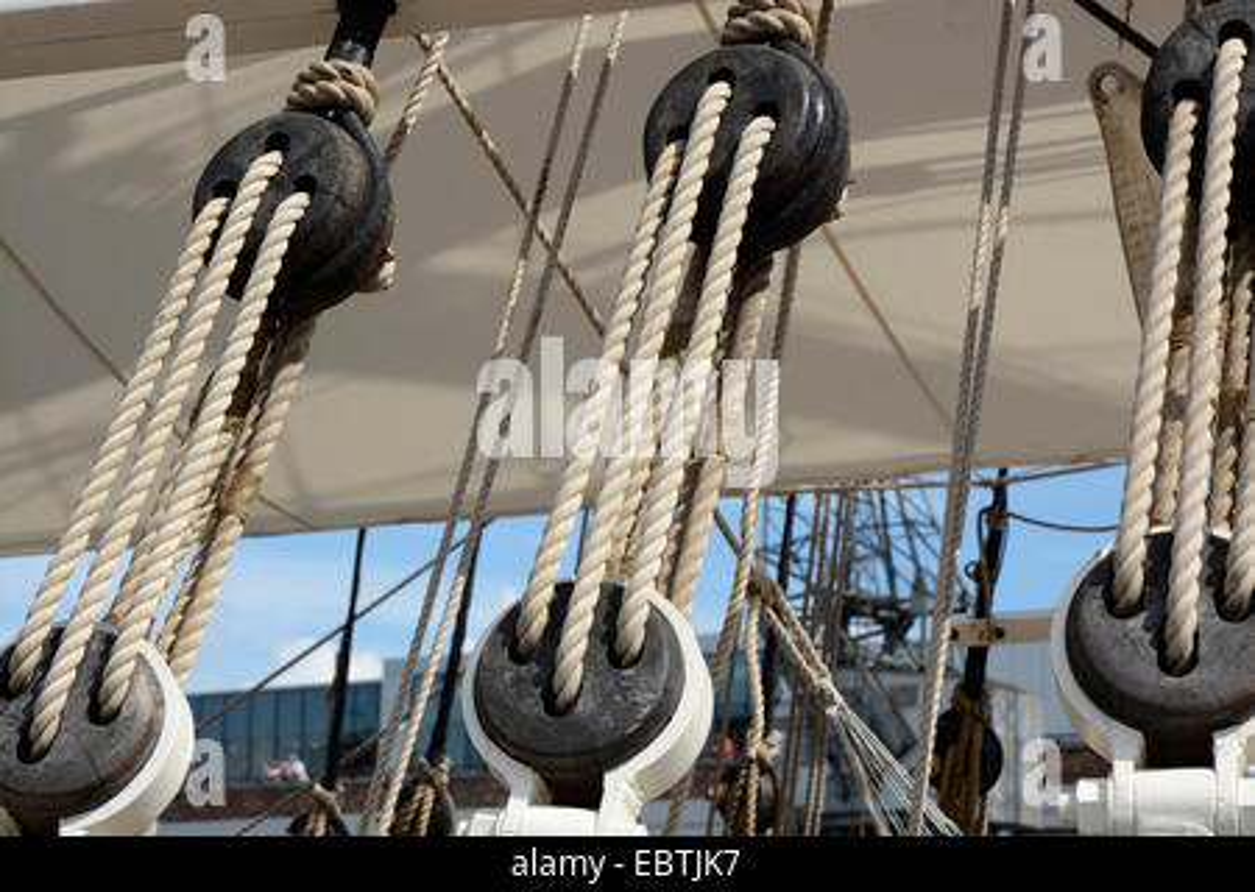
**From the camera, how far is the white metal bracket at (614, 781)? Roughly is fine. Answer in a sentence.**
The distance from the camera to the white metal bracket at (614, 781) is 2.7 m.

**I'd like the distance from the camera to the knot in rope at (336, 90). Roughly is fine. Answer in a sentence.**
In camera coordinates, the knot in rope at (336, 90) has a depth of 3.4 m.

**Length of the straight line joining the knot in rope at (336, 90) and the white metal bracket at (614, 781)? Roughly is fine. Answer in a sentence.**
The knot in rope at (336, 90) and the white metal bracket at (614, 781) are 1.2 m apart.

**Distance of the spot at pixel (1155, 550) from the lens? Roughly is fine. Answer in a sentence.**
The camera's distance to the spot at pixel (1155, 550) comes out to 2.7 m.

**how far the spot at pixel (698, 112) from the spot at pixel (280, 154)
Roughly is fine. Answer in a sentence.**
The straight-line distance between the spot at pixel (698, 112) and the spot at pixel (280, 154) is 0.6 m.

